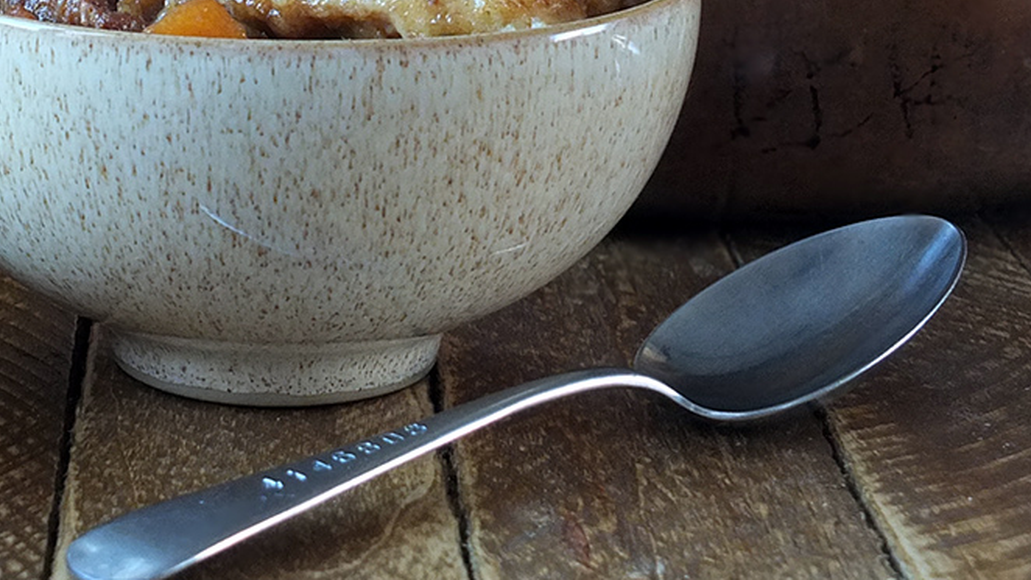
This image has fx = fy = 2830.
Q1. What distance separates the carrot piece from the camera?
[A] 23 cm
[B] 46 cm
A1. [B]

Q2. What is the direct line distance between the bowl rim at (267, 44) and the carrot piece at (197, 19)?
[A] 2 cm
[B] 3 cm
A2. [B]

